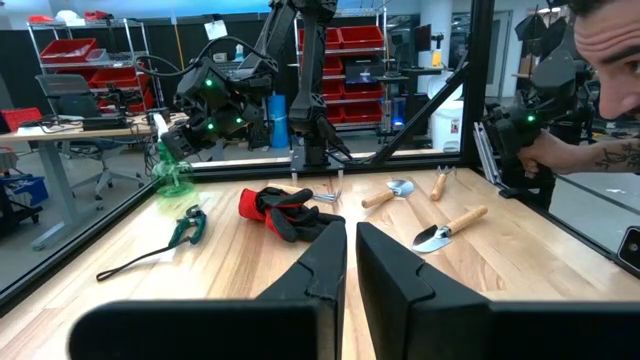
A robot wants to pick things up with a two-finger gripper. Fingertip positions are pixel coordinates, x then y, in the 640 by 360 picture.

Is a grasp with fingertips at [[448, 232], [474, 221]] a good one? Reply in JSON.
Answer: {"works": false, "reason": "too_narrow"}

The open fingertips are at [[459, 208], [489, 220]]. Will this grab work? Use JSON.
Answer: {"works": false, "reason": "off_balance"}

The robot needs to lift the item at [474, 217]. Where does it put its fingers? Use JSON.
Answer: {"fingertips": [[442, 221], [482, 232]]}

